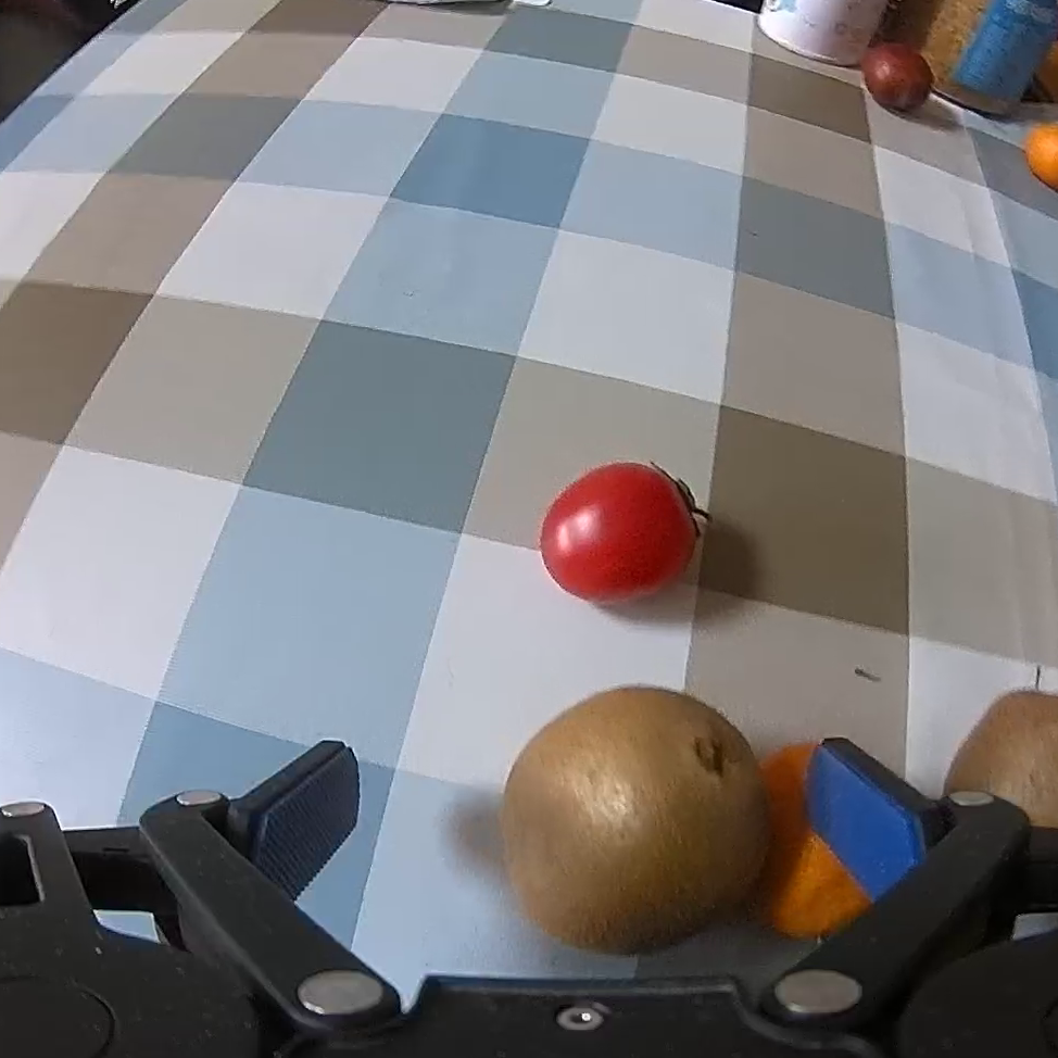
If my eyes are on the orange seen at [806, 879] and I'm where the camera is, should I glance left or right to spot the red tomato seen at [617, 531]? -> left
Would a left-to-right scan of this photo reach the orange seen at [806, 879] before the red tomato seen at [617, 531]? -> no
